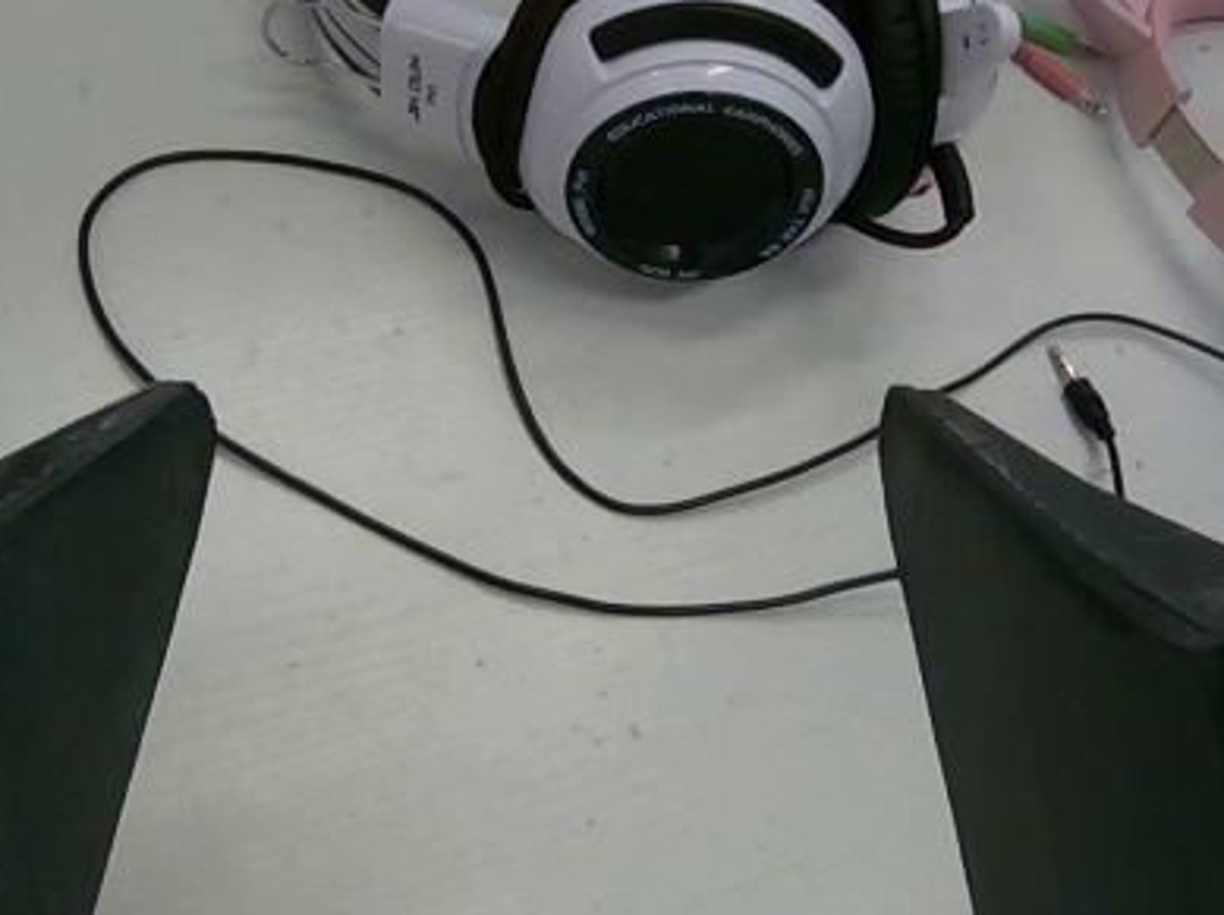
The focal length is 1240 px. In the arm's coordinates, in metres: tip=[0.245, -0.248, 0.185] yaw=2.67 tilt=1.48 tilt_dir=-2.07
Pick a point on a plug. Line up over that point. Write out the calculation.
Plug: at (1074, 382)
Where the gripper would land: (356, 736)
Offset right in the image ≈ 0.207 m
Offset up in the image ≈ 0.117 m
Image right, in the arm's axes = (cos(yaw), sin(yaw)) = (cos(2.67), sin(2.67)) = (-0.891, 0.454)
Image up, in the arm's axes = (-sin(yaw), cos(yaw)) = (-0.454, -0.891)
Move = offset right × image right + offset up × image up = 0.207 × (-0.891, 0.454) + 0.117 × (-0.454, -0.891) = (-0.238, -0.010) m
New position = tip + move = (0.245, -0.248) + (-0.238, -0.010) = (0.007, -0.258) m
Length of the move = √((-0.238)² + (-0.010)²) = 0.238 m
Lined up already (within 0.02 m)? 0.238 ≥ 0.02, so no
